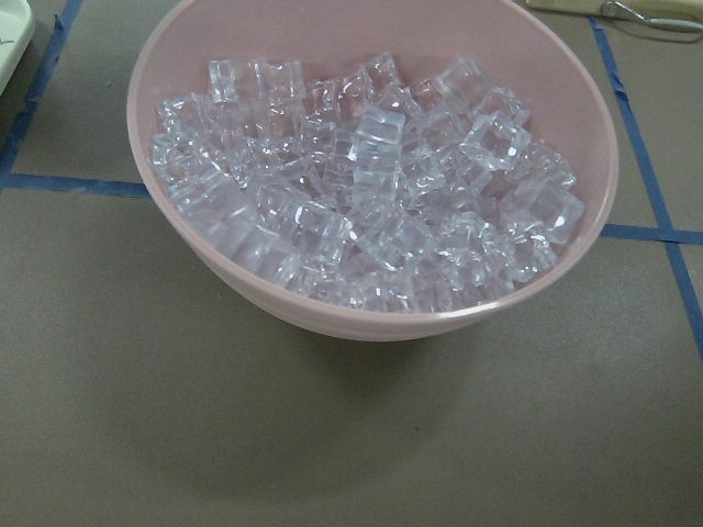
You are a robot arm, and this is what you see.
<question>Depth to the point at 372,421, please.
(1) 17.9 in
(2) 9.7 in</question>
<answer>(2)</answer>
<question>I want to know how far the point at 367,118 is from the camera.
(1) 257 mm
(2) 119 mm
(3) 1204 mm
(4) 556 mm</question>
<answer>(1)</answer>
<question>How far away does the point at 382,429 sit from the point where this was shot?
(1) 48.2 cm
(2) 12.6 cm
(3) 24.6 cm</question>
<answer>(3)</answer>
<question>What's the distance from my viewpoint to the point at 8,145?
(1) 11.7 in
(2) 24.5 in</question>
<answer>(1)</answer>
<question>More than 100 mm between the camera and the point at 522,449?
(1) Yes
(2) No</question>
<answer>(1)</answer>
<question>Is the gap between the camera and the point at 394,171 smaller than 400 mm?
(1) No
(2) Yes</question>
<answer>(2)</answer>
